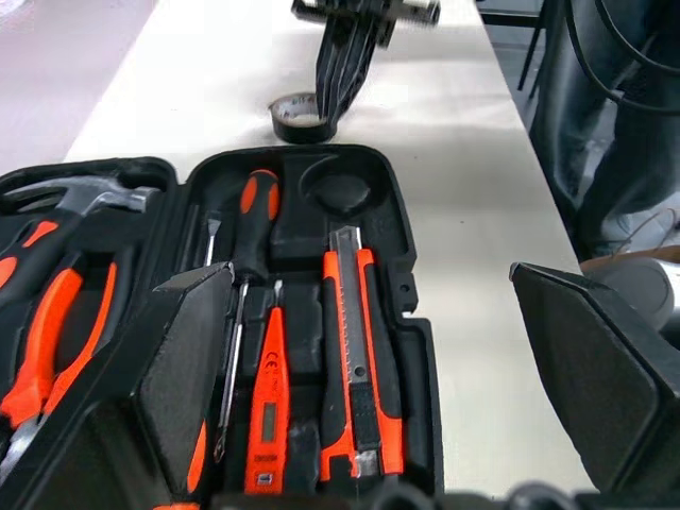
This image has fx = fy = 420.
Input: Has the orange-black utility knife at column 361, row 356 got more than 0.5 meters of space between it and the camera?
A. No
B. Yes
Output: A. No
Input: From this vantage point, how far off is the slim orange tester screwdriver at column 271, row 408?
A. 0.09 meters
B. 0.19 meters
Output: B. 0.19 meters
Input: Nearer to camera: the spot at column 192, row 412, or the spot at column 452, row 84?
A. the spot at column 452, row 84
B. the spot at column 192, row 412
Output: B. the spot at column 192, row 412
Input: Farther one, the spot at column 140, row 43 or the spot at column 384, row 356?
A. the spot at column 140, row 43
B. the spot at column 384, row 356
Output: A. the spot at column 140, row 43
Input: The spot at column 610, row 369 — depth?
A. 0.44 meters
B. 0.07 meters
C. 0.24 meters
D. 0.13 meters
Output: B. 0.07 meters
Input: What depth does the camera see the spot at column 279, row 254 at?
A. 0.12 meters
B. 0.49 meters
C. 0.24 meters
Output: C. 0.24 meters
